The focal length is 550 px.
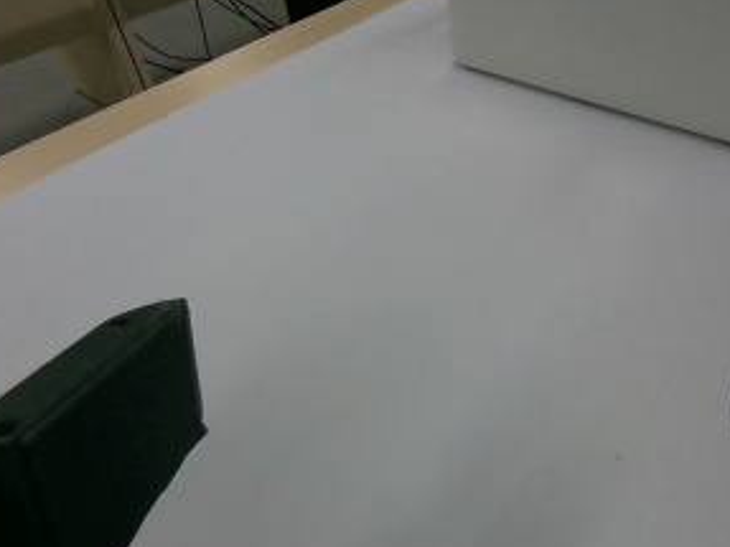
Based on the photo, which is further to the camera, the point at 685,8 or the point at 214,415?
the point at 685,8

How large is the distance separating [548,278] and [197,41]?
5.911ft

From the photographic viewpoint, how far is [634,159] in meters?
0.31

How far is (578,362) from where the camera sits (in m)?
0.22

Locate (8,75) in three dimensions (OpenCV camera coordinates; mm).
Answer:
(-1152, -646, 1922)

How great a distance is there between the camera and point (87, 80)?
5.741 ft

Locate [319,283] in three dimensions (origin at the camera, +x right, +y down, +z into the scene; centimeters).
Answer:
(-2.1, 0.5, 26.6)

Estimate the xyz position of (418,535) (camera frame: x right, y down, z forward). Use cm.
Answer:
(1.8, 8.5, 17.7)

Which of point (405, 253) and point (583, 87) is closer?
point (405, 253)

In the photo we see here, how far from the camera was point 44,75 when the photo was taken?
6.294 ft

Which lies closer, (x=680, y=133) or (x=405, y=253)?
(x=405, y=253)

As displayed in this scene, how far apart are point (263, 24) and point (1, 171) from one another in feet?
4.93

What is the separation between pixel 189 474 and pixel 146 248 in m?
0.14

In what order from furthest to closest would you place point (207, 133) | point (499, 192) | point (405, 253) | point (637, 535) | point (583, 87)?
point (207, 133) → point (583, 87) → point (499, 192) → point (405, 253) → point (637, 535)

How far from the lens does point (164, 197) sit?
0.33 metres

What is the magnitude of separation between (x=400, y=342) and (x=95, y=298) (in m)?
0.15

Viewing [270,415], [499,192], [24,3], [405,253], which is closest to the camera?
[270,415]

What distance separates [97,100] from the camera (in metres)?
1.78

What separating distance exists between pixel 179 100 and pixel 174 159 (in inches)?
4.79

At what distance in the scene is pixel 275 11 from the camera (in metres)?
1.73

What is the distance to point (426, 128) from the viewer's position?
35.8 centimetres

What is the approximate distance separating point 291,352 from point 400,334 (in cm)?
4.7

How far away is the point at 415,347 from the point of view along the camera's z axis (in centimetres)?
23.2
